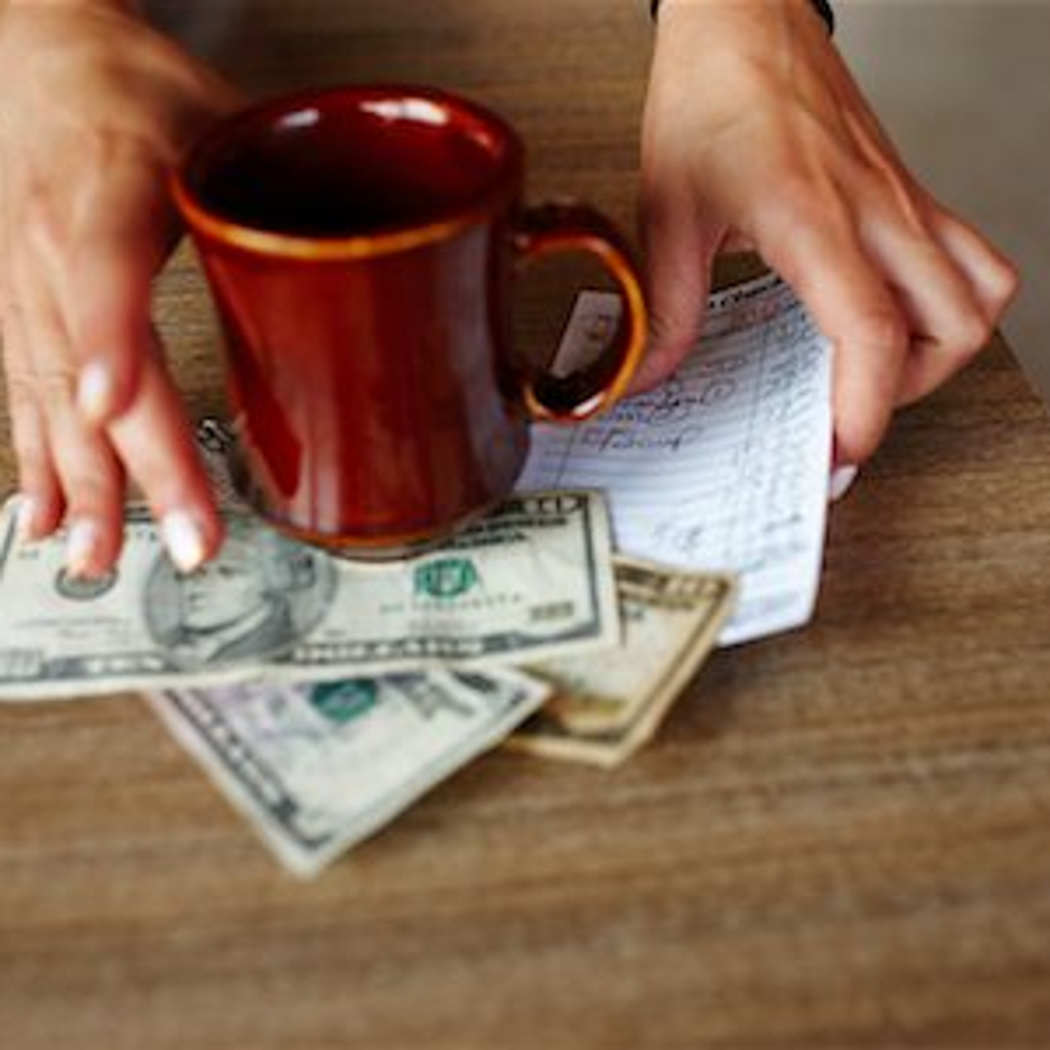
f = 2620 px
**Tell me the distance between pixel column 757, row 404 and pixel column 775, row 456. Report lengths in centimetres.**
2.7 cm

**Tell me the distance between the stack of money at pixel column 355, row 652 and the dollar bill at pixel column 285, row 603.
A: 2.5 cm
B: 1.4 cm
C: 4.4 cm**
A

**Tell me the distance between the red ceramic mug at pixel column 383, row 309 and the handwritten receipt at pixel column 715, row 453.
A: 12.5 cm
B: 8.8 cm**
A

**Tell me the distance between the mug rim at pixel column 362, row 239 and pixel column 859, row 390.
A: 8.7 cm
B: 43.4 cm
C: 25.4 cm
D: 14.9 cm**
D

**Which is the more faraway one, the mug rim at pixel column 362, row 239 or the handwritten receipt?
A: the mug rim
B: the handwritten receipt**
B

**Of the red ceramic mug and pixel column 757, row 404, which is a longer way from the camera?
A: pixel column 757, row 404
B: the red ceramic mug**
A

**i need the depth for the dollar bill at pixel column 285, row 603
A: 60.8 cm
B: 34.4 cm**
A

